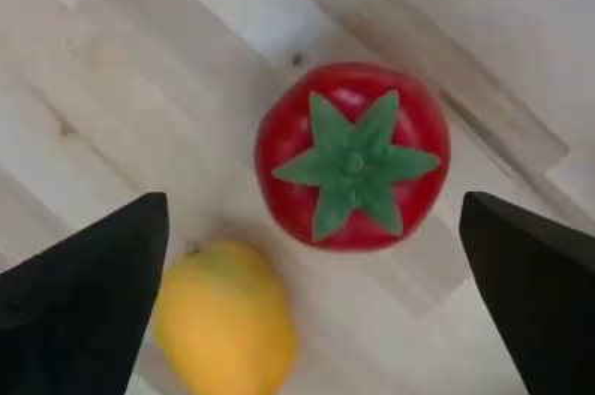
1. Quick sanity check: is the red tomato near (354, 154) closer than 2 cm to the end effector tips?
No.
